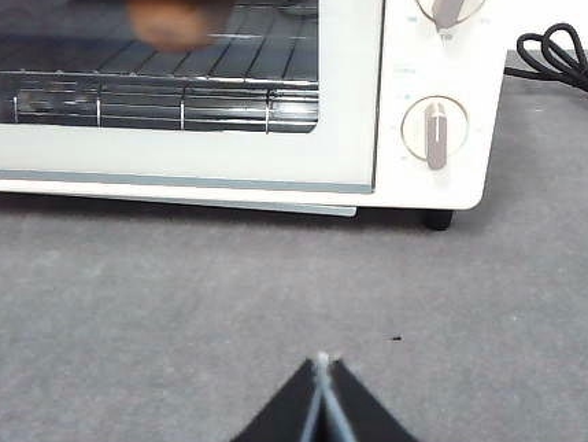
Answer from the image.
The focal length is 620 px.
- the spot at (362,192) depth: 36.8 cm
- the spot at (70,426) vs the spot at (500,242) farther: the spot at (500,242)
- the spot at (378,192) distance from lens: 36.6 cm
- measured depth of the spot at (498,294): 34.1 cm
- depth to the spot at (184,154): 36.9 cm
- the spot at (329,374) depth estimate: 12.0 cm
